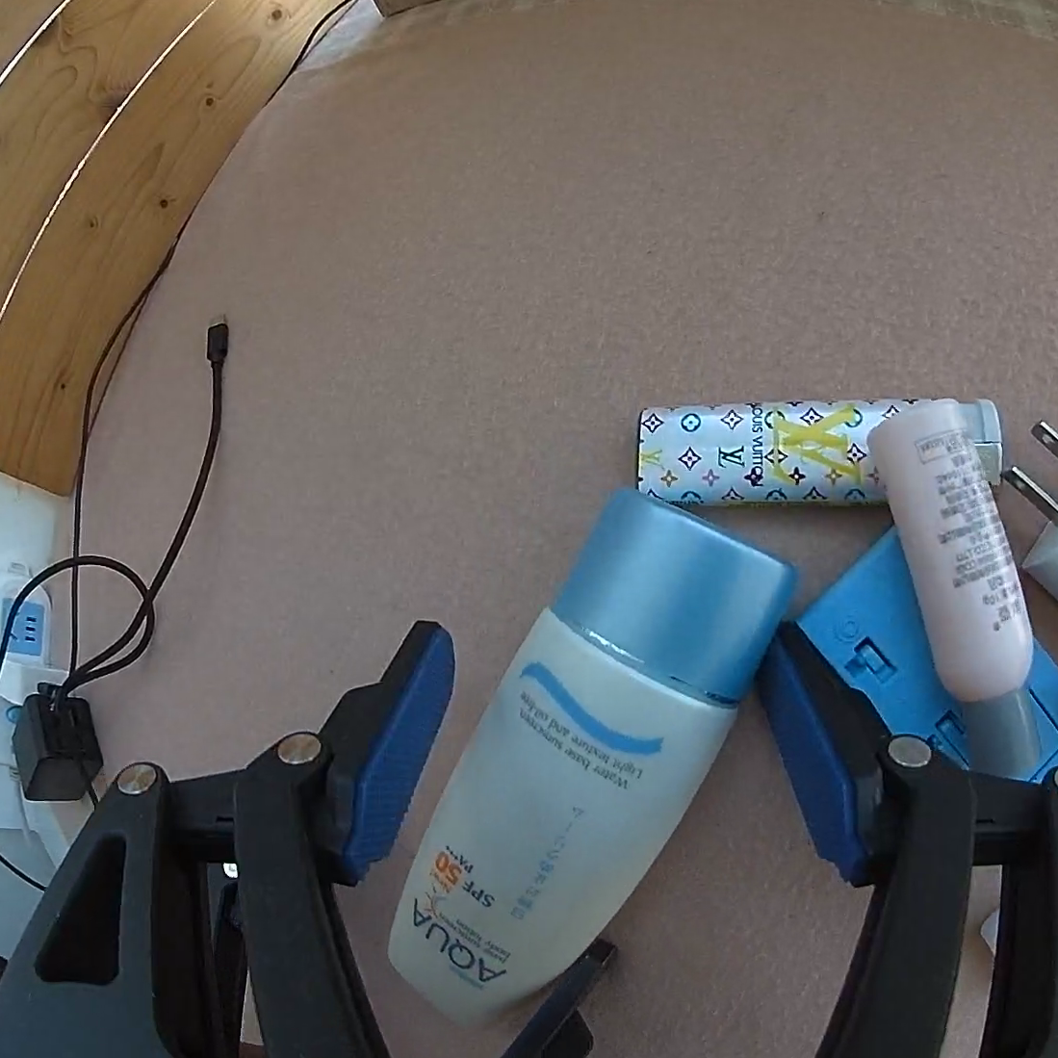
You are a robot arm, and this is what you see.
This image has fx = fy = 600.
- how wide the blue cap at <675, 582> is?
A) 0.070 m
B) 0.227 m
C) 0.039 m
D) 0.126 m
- C
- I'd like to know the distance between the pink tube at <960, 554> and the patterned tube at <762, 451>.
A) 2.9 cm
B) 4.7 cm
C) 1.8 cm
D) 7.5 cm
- B
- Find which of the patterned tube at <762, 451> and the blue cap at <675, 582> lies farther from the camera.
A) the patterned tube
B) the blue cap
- A
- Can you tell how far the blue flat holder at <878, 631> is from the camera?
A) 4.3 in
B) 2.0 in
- A
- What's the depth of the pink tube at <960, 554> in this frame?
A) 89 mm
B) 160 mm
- A
